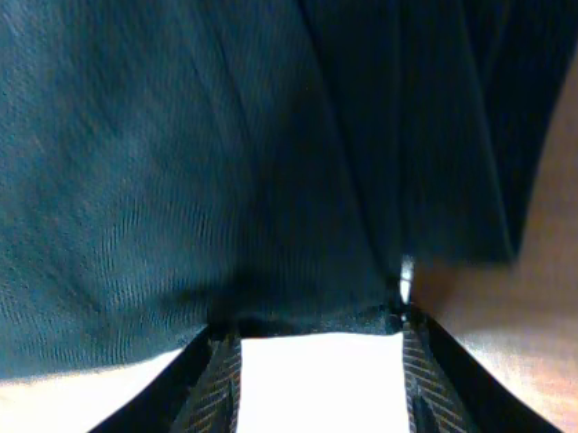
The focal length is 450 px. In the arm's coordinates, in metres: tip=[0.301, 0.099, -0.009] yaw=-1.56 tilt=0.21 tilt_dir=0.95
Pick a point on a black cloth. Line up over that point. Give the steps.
Black cloth: pixel (207, 120)
Where the gripper would land: (321, 332)
Error right in the image ≈ -0.022 m
Error up in the image ≈ 0.047 m
Image right, in the arm's axes = (cos(yaw), sin(yaw)) = (cos(-1.56), sin(-1.56)) = (0.011, -1.000)
Image up, in the arm's axes = (-sin(yaw), cos(yaw)) = (1.000, 0.011)
Move = error right × image right + error up × image up = -0.022 × (0.011, -1.000) + 0.047 × (1.000, 0.011) = (0.047, 0.023) m
Goal = tip + move = (0.301, 0.099) + (0.047, 0.023) = (0.348, 0.122) m
Distance to move = √(0.047² + 0.023²) = 0.052 m
Lined up before the move (within 0.02 m)? 0.052 ≥ 0.02, so no
